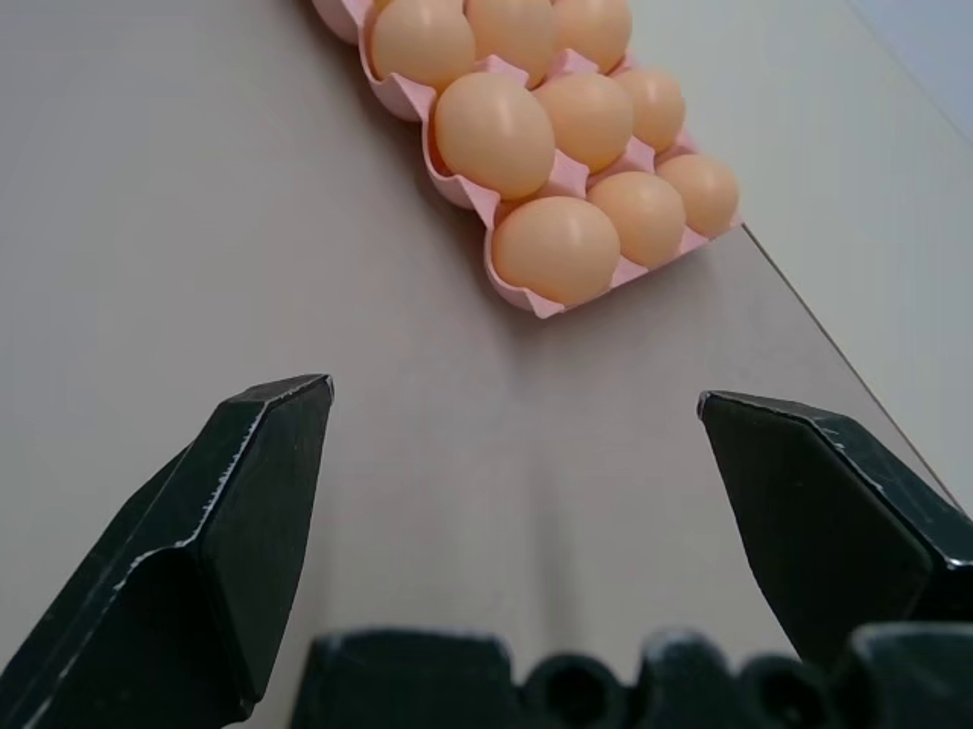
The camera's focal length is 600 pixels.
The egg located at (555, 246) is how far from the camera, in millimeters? The egg located at (555, 246) sits about 200 millimeters away.
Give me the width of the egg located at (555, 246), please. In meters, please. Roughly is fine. Maybe 0.04 meters.
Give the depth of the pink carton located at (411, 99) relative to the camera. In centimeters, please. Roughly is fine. Depth: 21 centimeters.
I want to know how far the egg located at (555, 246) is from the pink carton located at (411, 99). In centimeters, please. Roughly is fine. Approximately 7 centimeters.
